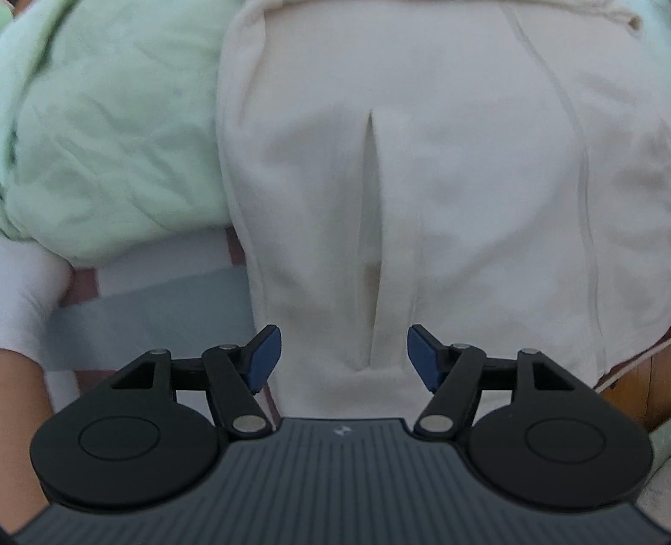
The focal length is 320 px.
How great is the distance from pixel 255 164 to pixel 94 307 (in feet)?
0.604

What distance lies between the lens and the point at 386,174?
182 millimetres

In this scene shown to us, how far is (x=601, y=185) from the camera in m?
0.199

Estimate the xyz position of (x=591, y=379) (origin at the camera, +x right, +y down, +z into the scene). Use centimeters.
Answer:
(23.3, 9.8, 21.1)

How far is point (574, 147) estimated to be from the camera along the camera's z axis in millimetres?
192

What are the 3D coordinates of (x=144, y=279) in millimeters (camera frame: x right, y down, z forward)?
(-145, 5, 213)

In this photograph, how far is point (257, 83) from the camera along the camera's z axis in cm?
18.7

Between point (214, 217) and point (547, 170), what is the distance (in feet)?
0.789

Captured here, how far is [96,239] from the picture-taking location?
18.8 centimetres

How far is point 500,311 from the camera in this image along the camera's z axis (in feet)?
0.653

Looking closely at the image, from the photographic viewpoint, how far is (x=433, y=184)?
0.622 ft

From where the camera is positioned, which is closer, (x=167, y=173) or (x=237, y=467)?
(x=237, y=467)

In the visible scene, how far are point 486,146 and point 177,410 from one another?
0.224 meters

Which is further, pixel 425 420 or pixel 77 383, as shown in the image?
pixel 77 383

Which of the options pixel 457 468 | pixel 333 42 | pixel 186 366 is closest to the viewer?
pixel 457 468

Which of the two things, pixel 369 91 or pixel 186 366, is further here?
pixel 369 91

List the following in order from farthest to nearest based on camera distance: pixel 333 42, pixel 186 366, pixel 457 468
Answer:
1. pixel 333 42
2. pixel 186 366
3. pixel 457 468

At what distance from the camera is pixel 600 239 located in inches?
8.02

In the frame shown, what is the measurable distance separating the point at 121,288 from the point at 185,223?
0.084 m

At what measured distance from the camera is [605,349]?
0.211 m

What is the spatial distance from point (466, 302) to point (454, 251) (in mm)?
35

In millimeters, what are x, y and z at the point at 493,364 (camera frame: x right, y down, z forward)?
(50, 30, 91)

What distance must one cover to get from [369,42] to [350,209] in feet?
0.422
